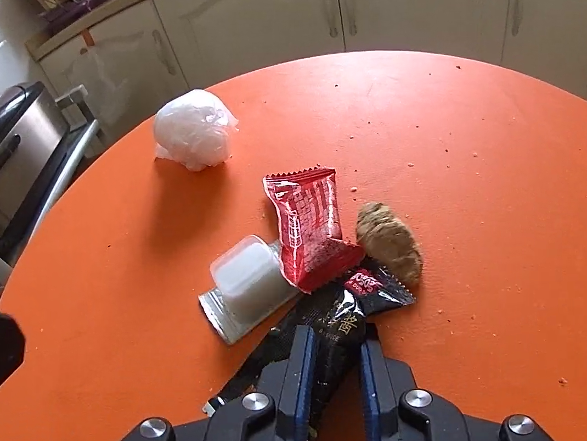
If the photo is cropped starting at the upper edge, would the brown biscuit @ column 389, row 241 be removed before the long black foil snack wrapper @ column 323, row 353? -> yes
Is the brown biscuit @ column 389, row 241 closer to the image's right edge than to its left edge? -> yes
Moving the crumpled white plastic bag @ column 195, row 131 the greatest distance sideways to touch a side border, which border, left or right, would it touch? -> right
